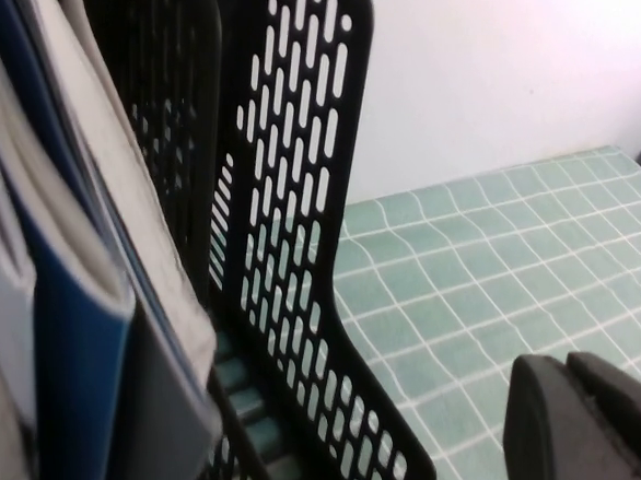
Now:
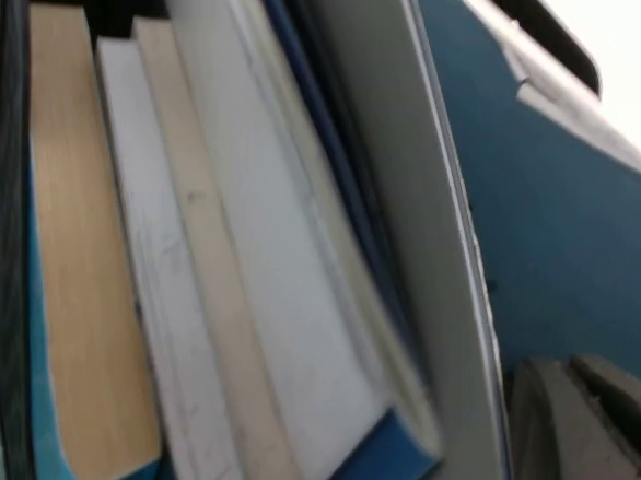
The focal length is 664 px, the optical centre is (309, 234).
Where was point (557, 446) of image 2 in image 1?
on the gripper
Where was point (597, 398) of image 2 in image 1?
on the gripper
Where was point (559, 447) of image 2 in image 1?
on the gripper
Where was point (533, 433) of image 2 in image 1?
on the gripper
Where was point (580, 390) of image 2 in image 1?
on the gripper
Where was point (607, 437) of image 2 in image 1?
on the gripper
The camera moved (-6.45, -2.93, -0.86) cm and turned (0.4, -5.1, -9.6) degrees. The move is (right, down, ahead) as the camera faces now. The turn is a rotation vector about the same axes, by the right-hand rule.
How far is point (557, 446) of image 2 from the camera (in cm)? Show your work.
Match in image 1: it moves with the camera, so can't triangulate
Depth ≈ 8.5 cm
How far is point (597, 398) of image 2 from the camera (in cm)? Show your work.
Match in image 1: it moves with the camera, so can't triangulate
Depth ≈ 9.7 cm
